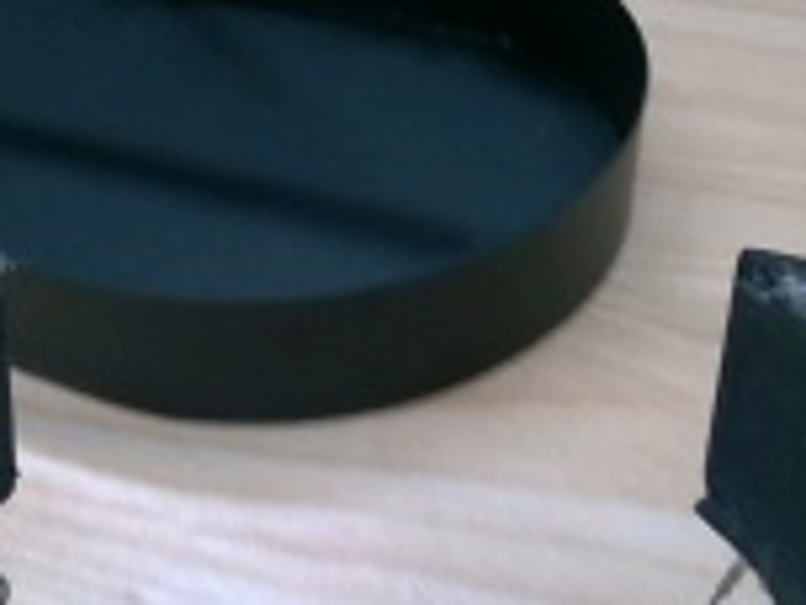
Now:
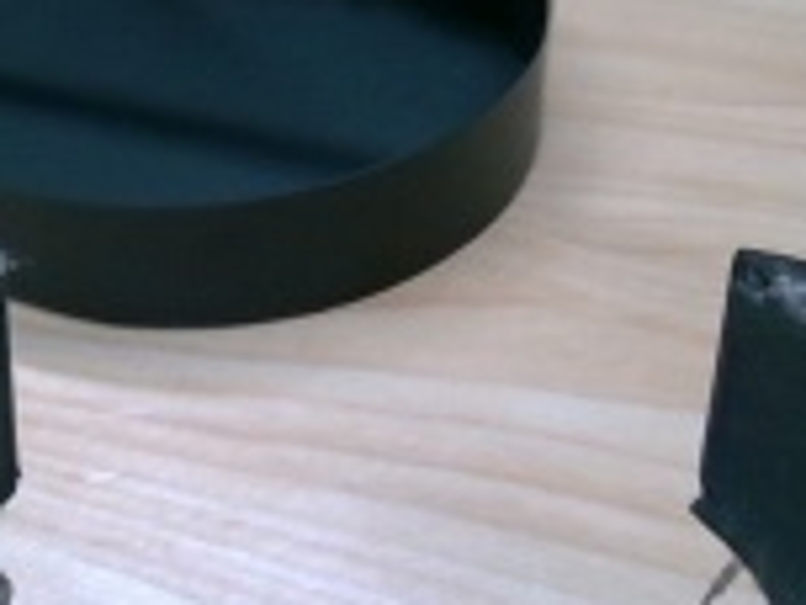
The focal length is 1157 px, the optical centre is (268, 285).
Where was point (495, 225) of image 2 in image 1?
[584, 310]
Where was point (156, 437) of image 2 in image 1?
[220, 552]
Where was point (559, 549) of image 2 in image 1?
out of view
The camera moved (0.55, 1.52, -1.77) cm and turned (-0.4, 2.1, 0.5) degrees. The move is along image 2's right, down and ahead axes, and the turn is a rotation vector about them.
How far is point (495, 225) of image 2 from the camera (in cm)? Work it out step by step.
Match in image 1: (584, 310)
Lens distortion: small
Corrected for the turn = (584, 310) rotated by (0.4, -2.1, -0.5) degrees = (539, 299)
Shift in y = 299 - 225 = 74 px
Pixels from centre = 299 - 285 = 14 px
Depth = (focal length × move down - pixels from centre × move ahead) / shift = (1157 × 1.52 - 14 × (-1.77)) / 74 = (1758.64 - (-24.78)) / 74 = 1783.42 / 74 = 24.1 cm
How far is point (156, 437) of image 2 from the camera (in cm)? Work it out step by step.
Match in image 1: (220, 552)
Lens distortion: small
Corrected for the turn = (220, 552) rotated by (0.4, -2.1, -0.5) degrees = (180, 545)
Shift in y = 545 - 437 = 108 px
Pixels from centre = 545 - 285 = 260 px
Depth = (focal length × move down - pixels from centre × move ahead) / shift = (1157 × 1.52 - 260 × (-1.77)) / 108 = (1758.64 - (-460.2)) / 108 = 2218.84 / 108 = 20.5 cm
